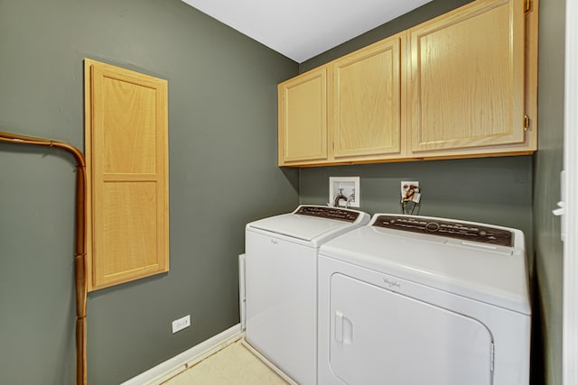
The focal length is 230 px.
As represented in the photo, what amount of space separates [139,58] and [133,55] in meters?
0.03

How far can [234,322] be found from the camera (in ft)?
6.35

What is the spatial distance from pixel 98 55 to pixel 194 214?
1.07m

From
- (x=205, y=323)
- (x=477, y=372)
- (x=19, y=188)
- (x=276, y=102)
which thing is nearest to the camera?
(x=477, y=372)

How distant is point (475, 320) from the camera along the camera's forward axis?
2.69ft

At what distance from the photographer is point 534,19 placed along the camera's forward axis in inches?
41.4

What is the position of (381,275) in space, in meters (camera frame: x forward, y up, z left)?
(1.03, -0.37, -0.42)

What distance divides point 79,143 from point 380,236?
5.75ft

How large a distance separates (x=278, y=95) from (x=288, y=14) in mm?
650

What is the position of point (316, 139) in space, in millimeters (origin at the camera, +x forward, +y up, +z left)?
(1915, 445, -230)

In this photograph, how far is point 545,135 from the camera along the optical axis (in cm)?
88

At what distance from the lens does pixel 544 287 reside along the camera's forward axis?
2.80 ft

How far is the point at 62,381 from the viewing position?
1.20 m

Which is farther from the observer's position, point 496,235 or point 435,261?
point 496,235

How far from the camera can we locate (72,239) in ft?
3.97

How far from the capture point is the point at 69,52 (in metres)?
1.18

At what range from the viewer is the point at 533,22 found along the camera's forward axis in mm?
1053

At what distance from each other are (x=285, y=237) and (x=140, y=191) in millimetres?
935

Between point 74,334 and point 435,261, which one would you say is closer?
point 435,261

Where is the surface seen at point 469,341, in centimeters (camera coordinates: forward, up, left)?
(83, -54, -65)

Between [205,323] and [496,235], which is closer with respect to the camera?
[496,235]

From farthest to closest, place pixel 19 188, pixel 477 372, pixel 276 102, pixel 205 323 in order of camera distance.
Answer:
1. pixel 276 102
2. pixel 205 323
3. pixel 19 188
4. pixel 477 372
